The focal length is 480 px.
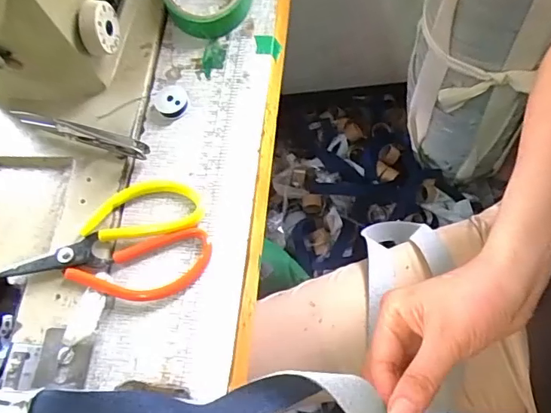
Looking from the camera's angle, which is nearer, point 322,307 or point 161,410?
point 161,410

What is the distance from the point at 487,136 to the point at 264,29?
55.4cm

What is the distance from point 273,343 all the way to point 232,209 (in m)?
0.171

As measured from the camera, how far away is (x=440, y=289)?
323 mm

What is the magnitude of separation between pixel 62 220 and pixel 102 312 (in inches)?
3.45

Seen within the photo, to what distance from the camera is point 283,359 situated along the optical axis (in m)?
0.471

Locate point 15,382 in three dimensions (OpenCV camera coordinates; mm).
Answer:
(-177, 120, 329)

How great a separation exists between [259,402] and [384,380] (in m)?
0.084

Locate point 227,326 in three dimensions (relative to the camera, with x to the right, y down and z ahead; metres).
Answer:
(-0.034, 0.085, 0.340)

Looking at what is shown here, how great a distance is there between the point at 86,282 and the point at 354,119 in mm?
879

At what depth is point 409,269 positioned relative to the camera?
1.574ft

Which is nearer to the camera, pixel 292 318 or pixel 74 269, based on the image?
pixel 74 269

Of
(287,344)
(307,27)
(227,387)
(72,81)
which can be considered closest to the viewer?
(227,387)

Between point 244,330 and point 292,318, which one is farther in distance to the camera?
point 292,318

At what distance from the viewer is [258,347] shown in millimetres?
473

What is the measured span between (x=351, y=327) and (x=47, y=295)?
273 millimetres

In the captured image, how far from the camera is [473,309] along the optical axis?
0.304m

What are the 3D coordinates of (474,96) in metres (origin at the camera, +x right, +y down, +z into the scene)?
(0.300, -0.165, 0.728)

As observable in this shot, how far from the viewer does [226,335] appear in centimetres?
33.8

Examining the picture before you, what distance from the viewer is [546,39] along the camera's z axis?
613 mm

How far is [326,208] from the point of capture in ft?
3.333

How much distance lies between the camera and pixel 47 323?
34.5 cm

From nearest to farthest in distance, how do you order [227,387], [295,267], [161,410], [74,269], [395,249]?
[161,410] → [227,387] → [74,269] → [395,249] → [295,267]
